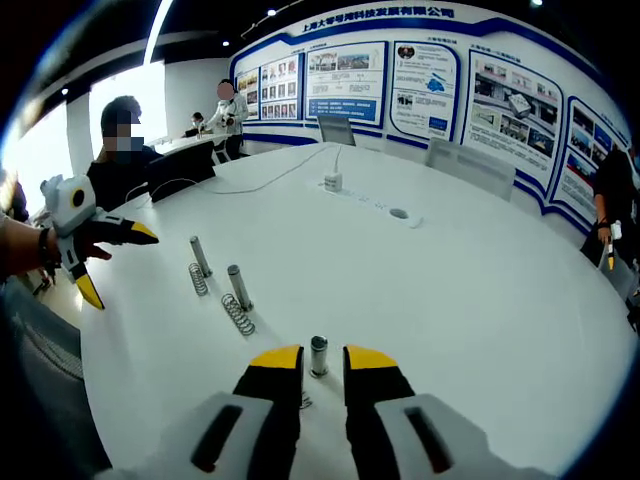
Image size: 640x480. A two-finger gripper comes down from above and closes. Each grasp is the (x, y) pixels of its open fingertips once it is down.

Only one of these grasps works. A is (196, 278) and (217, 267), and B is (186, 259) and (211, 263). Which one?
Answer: B

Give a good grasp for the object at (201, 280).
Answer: [[189, 263], [212, 253]]

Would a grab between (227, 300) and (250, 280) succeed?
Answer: Yes

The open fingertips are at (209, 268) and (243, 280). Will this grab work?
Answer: No

